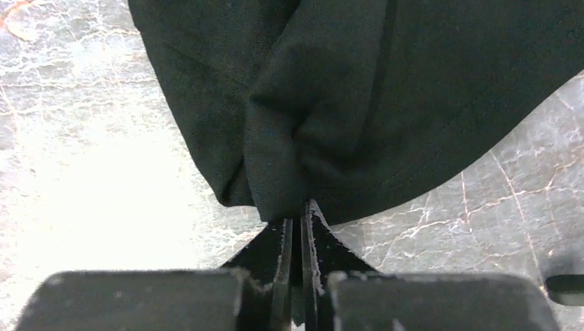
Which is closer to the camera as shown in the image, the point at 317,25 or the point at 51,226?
the point at 317,25

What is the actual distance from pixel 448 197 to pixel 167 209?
123 millimetres

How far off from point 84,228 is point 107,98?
58mm

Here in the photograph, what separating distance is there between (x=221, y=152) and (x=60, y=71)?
0.076m

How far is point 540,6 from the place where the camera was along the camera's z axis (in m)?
0.140

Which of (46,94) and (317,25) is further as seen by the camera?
(46,94)

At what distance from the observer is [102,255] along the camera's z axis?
15.8 cm

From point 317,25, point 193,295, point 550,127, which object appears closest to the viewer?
point 193,295

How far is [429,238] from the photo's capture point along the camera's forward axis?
0.513ft

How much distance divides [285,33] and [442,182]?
90mm

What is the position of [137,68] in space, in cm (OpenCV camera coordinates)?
(-6.5, -4.1, 15.0)

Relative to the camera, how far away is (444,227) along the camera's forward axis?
0.156 metres

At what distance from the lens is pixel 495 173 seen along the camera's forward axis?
0.503 feet

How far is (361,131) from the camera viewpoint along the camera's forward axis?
144 mm

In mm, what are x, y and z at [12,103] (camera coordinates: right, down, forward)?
(-118, -26, 152)

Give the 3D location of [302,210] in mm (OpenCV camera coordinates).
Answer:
(4, 16, 128)

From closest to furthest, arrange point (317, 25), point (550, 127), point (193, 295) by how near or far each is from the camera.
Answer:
point (193, 295) → point (317, 25) → point (550, 127)

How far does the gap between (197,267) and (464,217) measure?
0.121 metres

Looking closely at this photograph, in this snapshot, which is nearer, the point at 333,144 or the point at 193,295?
the point at 193,295

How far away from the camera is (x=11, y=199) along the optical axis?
15.6cm

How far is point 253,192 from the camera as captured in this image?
13.5cm

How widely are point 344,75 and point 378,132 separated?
2.8 centimetres

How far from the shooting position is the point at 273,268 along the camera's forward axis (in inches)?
3.07
